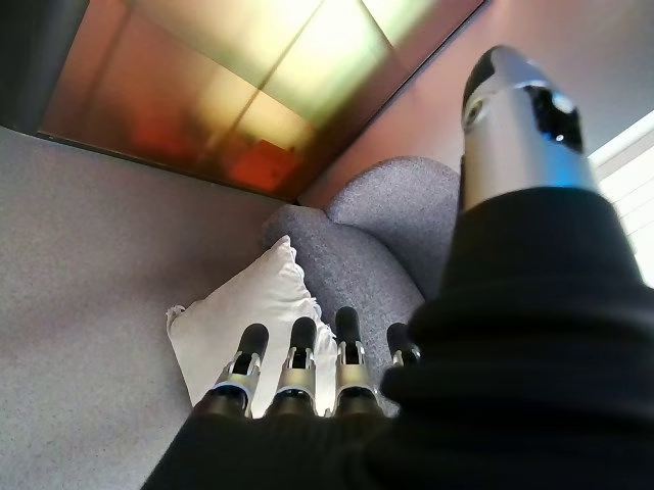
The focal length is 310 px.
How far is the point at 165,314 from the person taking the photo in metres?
0.81

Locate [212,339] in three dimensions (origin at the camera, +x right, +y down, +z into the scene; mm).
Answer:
(-246, 195, 690)

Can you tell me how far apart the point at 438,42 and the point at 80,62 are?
1.29 m

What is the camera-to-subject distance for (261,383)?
0.63 meters

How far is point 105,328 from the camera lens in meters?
0.70

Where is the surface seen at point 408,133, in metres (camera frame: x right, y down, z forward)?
(0.377, -0.530, 1.429)

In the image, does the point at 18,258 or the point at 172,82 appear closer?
the point at 18,258

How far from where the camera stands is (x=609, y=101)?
3.511ft

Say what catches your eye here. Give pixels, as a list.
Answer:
- cushion [246, 317]

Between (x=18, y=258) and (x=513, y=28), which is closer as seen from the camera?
(x=18, y=258)

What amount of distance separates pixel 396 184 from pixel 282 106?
55.8 centimetres

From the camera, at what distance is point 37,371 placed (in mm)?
576

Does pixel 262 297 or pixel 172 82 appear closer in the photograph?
pixel 262 297

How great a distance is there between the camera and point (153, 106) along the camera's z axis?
986 mm

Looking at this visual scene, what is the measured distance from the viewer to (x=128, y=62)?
85.6cm

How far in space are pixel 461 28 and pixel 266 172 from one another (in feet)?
3.34

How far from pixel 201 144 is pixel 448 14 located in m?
1.09

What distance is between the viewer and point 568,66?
1.12 m
